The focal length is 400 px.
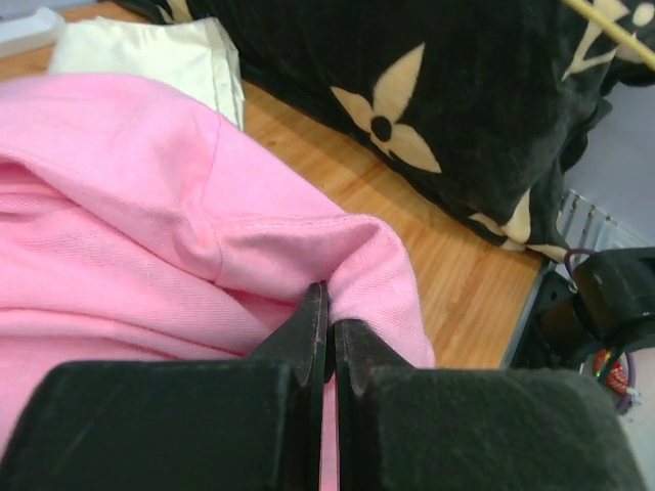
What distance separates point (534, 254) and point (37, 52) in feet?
2.20

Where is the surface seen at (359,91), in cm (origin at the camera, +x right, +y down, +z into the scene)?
(3.0, -18.0, 45.5)

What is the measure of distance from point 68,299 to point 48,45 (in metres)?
0.51

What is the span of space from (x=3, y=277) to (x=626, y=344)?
43.3cm

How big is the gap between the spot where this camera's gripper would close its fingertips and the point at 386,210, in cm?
36.6

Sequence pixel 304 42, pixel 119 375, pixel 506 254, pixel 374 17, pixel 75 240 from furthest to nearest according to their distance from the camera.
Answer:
pixel 506 254 > pixel 304 42 > pixel 374 17 > pixel 75 240 > pixel 119 375

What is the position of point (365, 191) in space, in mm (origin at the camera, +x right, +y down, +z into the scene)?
(41, -73, 510)

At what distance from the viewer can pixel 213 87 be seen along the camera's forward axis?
0.50m

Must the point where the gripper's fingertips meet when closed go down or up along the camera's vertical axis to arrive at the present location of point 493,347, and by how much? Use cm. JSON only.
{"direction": "down", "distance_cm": 8.9}

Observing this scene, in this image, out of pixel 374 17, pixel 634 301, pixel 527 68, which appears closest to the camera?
pixel 634 301

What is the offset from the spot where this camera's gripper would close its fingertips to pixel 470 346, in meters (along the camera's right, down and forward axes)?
(0.147, 0.085, 0.278)

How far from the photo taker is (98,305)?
0.12 metres

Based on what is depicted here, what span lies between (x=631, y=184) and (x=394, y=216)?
406mm

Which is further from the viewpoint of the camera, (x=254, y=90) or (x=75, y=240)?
(x=254, y=90)

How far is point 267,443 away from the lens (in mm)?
32

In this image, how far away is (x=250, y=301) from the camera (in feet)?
0.48

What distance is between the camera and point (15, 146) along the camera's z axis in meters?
0.12

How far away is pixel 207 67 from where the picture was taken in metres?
0.52

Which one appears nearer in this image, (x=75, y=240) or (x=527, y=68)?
(x=75, y=240)

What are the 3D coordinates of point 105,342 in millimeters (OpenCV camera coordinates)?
(-75, 30, 130)

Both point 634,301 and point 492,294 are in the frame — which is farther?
point 492,294

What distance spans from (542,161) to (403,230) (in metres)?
0.17

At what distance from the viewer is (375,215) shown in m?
0.49

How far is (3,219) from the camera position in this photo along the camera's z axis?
0.13m

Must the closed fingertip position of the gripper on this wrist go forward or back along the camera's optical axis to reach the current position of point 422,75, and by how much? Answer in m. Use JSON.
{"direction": "forward", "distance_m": 0.261}

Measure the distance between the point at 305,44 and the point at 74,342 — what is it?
42.7 cm

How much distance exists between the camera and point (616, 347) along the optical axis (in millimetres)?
361
